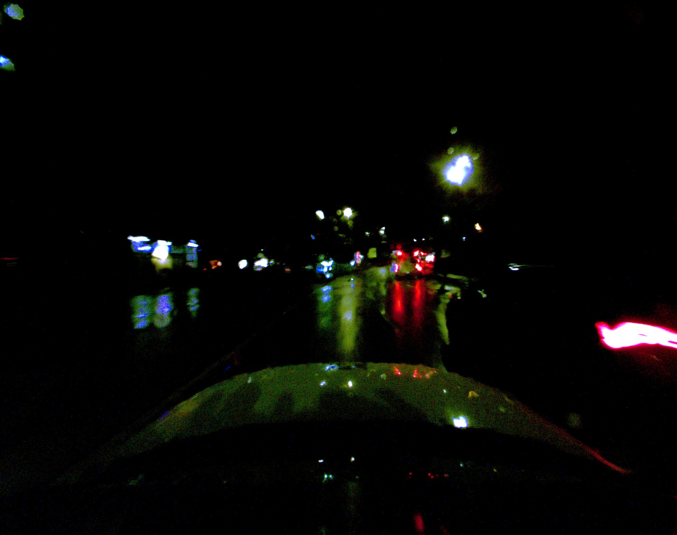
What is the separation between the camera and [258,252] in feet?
128

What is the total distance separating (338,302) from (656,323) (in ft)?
29.7

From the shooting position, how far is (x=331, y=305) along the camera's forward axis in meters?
9.40

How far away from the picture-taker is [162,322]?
22.3ft

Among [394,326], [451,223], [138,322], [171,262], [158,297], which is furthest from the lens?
[171,262]

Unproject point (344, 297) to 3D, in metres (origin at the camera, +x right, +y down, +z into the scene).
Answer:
(0.03, 1.44, 11.75)

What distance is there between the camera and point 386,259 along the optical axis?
76.0m

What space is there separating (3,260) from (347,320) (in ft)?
121

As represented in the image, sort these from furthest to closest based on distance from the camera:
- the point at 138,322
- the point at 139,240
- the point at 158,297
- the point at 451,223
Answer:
the point at 139,240 > the point at 451,223 > the point at 158,297 > the point at 138,322

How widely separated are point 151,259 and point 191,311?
1422 inches

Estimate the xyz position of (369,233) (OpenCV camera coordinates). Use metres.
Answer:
(8.04, -9.59, 76.11)

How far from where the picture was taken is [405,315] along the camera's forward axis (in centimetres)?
769

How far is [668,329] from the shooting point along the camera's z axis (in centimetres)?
171

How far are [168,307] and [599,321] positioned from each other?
438 inches

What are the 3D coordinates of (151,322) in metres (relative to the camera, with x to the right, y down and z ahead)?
(-5.15, 1.50, 6.82)

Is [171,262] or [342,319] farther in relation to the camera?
[171,262]

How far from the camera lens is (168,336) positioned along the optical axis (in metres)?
5.52

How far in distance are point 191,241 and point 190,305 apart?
747 inches

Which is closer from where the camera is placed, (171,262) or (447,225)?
(447,225)

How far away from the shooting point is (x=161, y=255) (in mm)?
38205

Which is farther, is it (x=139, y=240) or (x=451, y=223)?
(x=139, y=240)

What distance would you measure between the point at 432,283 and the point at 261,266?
26.3 metres

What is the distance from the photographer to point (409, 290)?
28.0 metres
